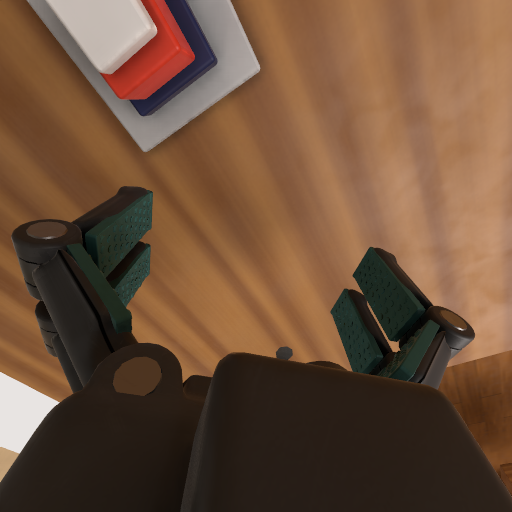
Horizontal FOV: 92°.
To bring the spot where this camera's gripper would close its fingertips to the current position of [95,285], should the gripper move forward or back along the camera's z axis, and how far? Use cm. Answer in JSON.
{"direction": "back", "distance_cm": 7.5}

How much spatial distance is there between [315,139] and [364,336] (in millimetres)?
126

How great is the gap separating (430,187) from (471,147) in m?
0.03

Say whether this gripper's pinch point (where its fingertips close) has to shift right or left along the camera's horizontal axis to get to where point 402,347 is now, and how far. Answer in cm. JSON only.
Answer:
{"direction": "right", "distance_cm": 5.5}

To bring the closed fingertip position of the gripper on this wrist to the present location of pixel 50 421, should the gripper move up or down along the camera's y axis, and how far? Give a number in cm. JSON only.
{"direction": "down", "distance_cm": 2.2}

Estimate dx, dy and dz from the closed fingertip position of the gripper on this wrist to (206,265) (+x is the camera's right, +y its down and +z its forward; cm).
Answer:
(-4.4, 0.6, 8.5)

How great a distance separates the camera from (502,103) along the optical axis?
6.00 inches

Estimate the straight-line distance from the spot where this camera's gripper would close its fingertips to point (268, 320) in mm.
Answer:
141

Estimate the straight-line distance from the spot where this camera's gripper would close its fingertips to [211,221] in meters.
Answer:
0.08

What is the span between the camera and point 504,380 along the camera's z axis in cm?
165.6

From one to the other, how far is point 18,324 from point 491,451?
3.63m

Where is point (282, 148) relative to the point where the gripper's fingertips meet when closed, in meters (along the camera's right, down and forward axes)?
(0.019, -0.076, 0.032)

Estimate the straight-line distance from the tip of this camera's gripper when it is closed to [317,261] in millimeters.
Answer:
99

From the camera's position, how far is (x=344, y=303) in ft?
0.46

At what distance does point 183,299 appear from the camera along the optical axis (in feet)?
0.80

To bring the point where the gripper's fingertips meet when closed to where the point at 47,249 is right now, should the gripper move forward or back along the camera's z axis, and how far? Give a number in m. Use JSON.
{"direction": "back", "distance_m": 0.069}

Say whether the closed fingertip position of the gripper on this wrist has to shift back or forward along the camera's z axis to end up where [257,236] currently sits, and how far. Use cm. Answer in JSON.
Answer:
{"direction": "forward", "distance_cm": 6.9}

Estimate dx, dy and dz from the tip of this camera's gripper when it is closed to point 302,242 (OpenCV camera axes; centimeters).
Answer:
(4.0, -1.4, 7.1)

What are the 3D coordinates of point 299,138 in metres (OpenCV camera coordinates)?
(0.029, -0.079, 0.164)

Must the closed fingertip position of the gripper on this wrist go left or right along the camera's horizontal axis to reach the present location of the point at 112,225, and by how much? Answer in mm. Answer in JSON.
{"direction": "left", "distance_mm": 50}
